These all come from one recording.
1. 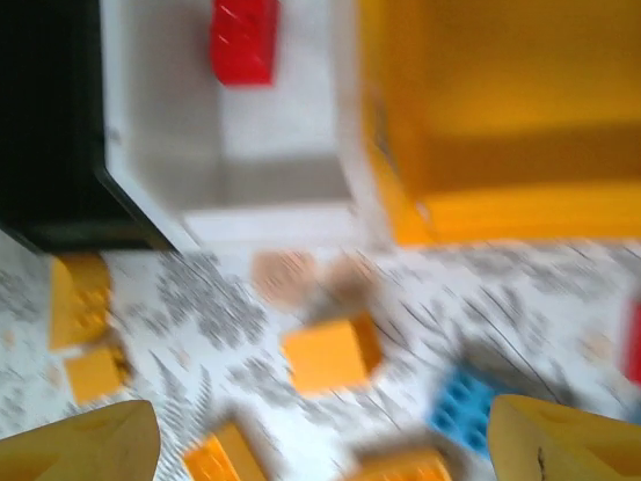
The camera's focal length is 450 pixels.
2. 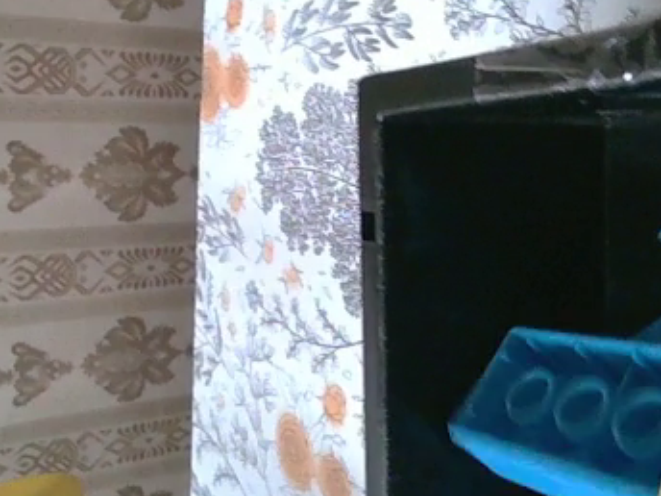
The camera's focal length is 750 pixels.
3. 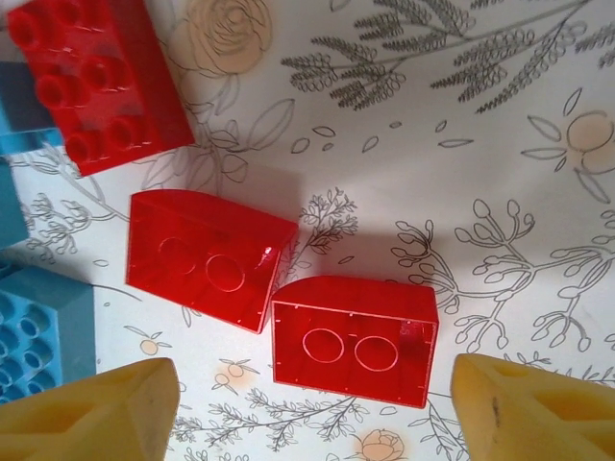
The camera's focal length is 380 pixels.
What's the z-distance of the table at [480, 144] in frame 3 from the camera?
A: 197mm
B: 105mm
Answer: B
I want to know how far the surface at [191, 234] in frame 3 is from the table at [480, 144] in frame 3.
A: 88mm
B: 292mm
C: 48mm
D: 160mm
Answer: A
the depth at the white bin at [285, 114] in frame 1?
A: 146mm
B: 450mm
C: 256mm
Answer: C
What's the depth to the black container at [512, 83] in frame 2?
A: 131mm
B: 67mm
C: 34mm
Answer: A
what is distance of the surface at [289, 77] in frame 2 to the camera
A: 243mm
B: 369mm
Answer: B
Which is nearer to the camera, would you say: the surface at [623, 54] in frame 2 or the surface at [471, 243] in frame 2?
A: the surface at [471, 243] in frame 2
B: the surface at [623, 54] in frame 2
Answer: B
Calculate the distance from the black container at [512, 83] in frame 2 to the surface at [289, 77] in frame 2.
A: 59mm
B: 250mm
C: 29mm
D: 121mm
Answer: B
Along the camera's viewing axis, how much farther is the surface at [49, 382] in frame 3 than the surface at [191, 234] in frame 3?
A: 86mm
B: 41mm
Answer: B
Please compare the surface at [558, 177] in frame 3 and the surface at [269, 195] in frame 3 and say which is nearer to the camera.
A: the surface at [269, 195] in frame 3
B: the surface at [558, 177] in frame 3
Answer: B
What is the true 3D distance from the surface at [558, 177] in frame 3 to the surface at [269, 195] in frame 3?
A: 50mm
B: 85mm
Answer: B
